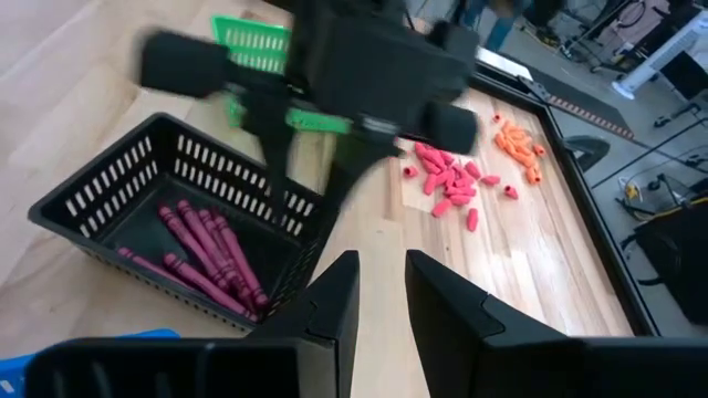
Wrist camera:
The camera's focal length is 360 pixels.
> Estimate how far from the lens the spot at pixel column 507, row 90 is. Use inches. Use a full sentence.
The estimated depth of the spot at pixel column 507, row 90 from the camera is 24.8 in.
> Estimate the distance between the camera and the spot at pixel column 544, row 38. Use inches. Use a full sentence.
The estimated depth of the spot at pixel column 544, row 38 from the camera is 154.4 in.
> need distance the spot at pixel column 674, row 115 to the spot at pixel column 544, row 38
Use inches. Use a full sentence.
A string stretched from the spot at pixel column 674, row 115 to the spot at pixel column 544, row 38 would measure 63.2 in.
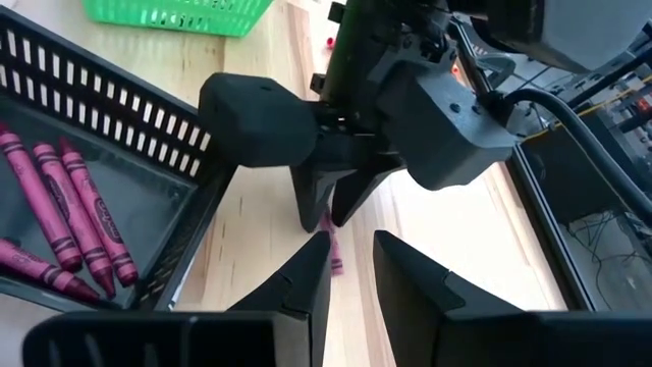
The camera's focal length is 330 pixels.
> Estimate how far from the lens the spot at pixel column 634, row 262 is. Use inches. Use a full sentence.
The estimated depth of the spot at pixel column 634, row 262 from the camera is 93.8 in.
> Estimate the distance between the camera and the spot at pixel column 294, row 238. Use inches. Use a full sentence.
The estimated depth of the spot at pixel column 294, row 238 from the camera is 9.3 in.
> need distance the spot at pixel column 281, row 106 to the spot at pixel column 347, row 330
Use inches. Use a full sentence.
A string stretched from the spot at pixel column 281, row 106 to the spot at pixel column 347, row 330 would measure 6.0 in.
